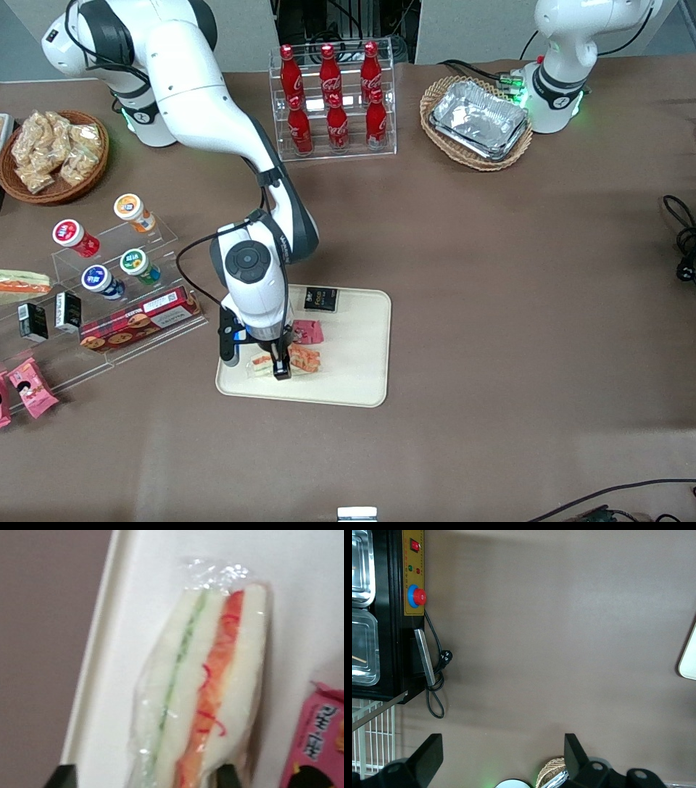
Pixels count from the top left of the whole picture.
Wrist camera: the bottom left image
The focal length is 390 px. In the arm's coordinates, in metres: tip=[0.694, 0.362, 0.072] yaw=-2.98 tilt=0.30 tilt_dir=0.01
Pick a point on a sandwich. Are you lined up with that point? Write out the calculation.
Sandwich: at (198, 705)
Spot straight below the gripper: (148, 778)
Error right in the image ~ 0.018 m
Error up in the image ~ 0.028 m
Image right, in the arm's axes = (cos(yaw), sin(yaw)) = (cos(-2.98), sin(-2.98)) = (-0.987, -0.161)
Image up, in the arm's axes = (-sin(yaw), cos(yaw)) = (0.161, -0.987)
Move = error right * image right + error up * image up = 0.018 * (-0.987, -0.161) + 0.028 * (0.161, -0.987) = (-0.013, -0.031) m
New position = tip + move = (0.694, 0.362) + (-0.013, -0.031) = (0.681, 0.331) m
Length of the move = sqrt((-0.013)**2 + (-0.031)**2) = 0.034 m
Lined up (within 0.02 m)? 0.034 >= 0.02, so no
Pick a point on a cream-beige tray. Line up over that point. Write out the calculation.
Cream-beige tray: at (331, 553)
Spot straight below the gripper: (148, 778)
Error right in the image ~ 0.073 m
Error up in the image ~ 0.094 m
Image right, in the arm's axes = (cos(yaw), sin(yaw)) = (cos(-2.98), sin(-2.98)) = (-0.987, -0.161)
Image up, in the arm's axes = (-sin(yaw), cos(yaw)) = (0.161, -0.987)
Move = error right * image right + error up * image up = 0.073 * (-0.987, -0.161) + 0.094 * (0.161, -0.987) = (-0.057, -0.105) m
New position = tip + move = (0.694, 0.362) + (-0.057, -0.105) = (0.637, 0.257) m
Length of the move = sqrt((-0.057)**2 + (-0.105)**2) = 0.119 m
Lined up already (within 0.02 m)? 0.119 >= 0.02, so no
